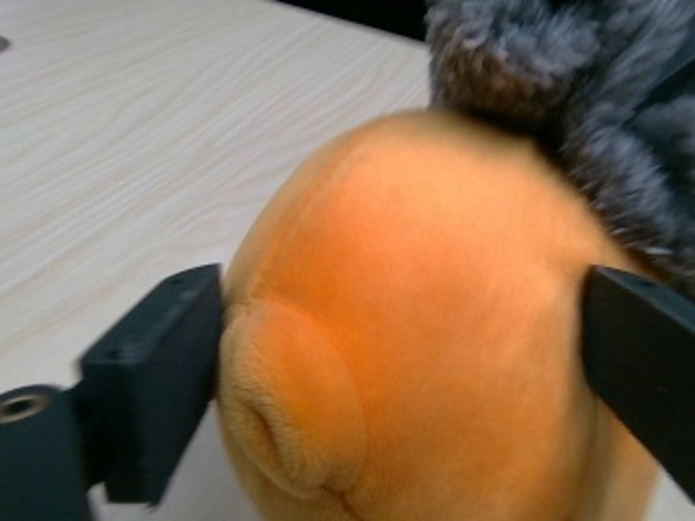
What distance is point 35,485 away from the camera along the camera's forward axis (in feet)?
0.158

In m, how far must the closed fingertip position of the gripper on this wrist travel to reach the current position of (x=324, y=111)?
0.249

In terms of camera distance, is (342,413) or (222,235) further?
(222,235)

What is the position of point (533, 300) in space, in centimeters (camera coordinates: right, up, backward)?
(3.4, -0.7, -8.5)

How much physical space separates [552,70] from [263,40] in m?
0.373

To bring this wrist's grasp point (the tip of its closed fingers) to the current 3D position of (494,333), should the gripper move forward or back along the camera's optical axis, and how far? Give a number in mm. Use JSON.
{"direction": "back", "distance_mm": 31}

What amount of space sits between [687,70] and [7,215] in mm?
271

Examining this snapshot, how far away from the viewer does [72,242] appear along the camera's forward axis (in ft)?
0.725

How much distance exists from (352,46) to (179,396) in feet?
1.358

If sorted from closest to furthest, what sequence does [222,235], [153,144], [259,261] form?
[259,261] < [222,235] < [153,144]

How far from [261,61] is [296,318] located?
13.74 inches

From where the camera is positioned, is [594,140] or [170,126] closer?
[594,140]

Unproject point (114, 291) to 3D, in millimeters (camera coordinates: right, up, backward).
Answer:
(-99, -13, -203)

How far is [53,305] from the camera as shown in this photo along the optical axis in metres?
0.195

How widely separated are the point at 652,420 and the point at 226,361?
6.9 cm

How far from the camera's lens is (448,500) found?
7.8 cm

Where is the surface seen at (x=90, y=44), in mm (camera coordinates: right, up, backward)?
(-203, 171, -376)

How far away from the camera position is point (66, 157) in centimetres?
26.7

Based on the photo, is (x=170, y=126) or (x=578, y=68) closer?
(x=578, y=68)

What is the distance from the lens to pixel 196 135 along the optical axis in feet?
0.970

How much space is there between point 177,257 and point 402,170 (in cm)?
15.0

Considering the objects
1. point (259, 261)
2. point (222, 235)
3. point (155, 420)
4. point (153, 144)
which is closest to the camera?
point (155, 420)

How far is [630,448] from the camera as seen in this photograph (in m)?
0.092

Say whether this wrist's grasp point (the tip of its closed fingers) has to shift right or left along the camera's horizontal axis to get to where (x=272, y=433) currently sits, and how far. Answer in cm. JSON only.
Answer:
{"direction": "left", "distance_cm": 2.5}

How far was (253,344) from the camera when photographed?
0.258ft

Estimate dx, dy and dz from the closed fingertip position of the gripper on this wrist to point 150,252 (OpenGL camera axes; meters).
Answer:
(-0.104, 0.011, -0.107)

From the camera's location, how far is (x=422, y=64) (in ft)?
1.354
